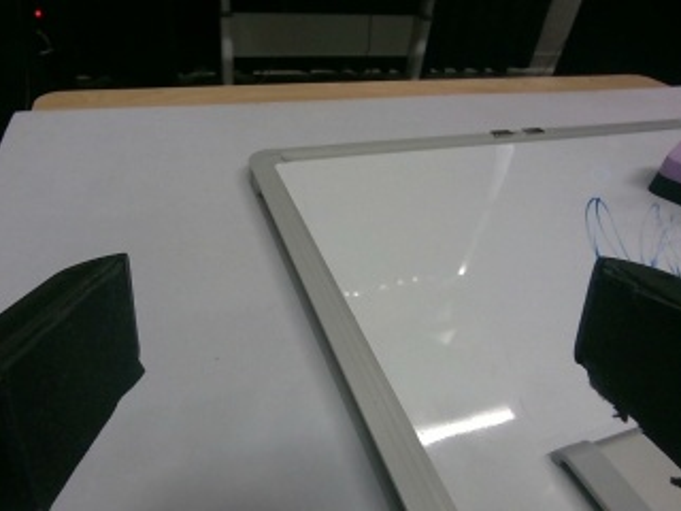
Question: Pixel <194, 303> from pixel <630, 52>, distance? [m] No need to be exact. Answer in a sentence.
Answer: The estimated distance from pixel <630, 52> to pixel <194, 303> is 1.38 m.

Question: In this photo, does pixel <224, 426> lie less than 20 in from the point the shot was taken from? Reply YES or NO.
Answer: YES.

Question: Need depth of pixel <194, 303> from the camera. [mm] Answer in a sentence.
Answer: Pixel <194, 303> is at a depth of 225 mm.

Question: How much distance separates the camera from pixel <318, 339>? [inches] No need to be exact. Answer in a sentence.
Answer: The range from the camera to pixel <318, 339> is 9 in.

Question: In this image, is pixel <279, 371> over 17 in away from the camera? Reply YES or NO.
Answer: NO.

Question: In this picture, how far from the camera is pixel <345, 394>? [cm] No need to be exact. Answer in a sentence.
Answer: The z-distance from the camera to pixel <345, 394> is 19 cm.

